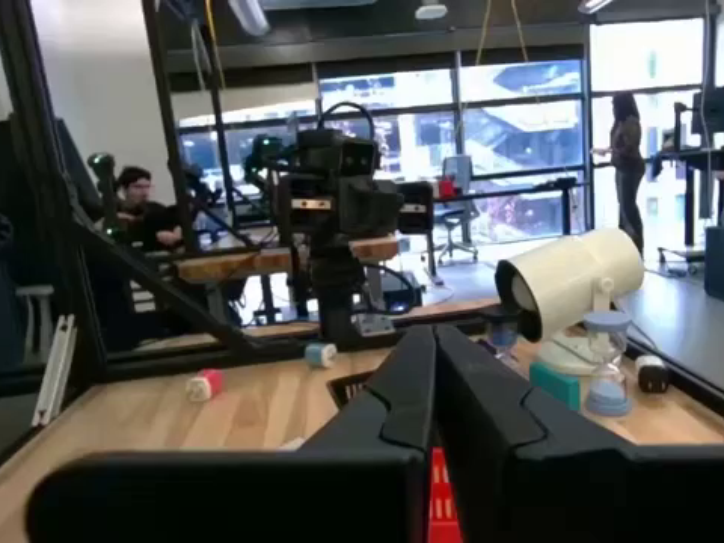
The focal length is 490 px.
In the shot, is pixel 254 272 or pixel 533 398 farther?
pixel 254 272

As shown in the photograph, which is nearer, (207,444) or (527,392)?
(527,392)

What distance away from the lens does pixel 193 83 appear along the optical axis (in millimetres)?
3709

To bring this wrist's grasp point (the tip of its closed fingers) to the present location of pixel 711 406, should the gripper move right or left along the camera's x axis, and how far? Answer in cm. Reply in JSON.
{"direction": "right", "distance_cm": 33.0}

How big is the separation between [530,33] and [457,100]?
2.656ft

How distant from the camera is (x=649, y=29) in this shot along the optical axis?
387.5 cm

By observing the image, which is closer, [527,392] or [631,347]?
[527,392]

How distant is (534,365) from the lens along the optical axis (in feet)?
1.774

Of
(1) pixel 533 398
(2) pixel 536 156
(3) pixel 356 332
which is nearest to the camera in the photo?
(1) pixel 533 398

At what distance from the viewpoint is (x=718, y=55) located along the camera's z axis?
3.799 metres

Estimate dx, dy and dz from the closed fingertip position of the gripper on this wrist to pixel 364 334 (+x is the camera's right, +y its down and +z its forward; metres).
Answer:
(-0.013, 0.076, 0.632)

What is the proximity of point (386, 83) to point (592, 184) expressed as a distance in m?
1.932

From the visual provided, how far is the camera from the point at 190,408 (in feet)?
2.040

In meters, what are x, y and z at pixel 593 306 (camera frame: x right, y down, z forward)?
(0.269, 0.041, 0.554)

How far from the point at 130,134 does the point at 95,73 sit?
0.461 meters

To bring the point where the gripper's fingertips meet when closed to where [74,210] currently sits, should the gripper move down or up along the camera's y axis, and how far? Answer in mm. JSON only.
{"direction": "up", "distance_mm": 100}

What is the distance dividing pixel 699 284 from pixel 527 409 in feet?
13.420

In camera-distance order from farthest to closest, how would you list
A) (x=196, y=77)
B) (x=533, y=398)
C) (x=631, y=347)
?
(x=196, y=77)
(x=631, y=347)
(x=533, y=398)

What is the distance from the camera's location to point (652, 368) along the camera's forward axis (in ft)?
1.669

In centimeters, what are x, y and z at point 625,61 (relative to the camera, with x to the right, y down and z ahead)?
(220.3, -176.2, 393.3)

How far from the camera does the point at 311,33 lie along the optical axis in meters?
3.965

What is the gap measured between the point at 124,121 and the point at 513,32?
10.119ft

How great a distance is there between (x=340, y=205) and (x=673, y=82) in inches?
180.28

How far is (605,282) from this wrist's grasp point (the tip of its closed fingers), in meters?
0.509

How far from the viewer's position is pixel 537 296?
550 mm

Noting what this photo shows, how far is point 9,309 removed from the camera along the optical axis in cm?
305.1

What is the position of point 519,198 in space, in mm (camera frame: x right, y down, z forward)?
(1358, -630, 4143)
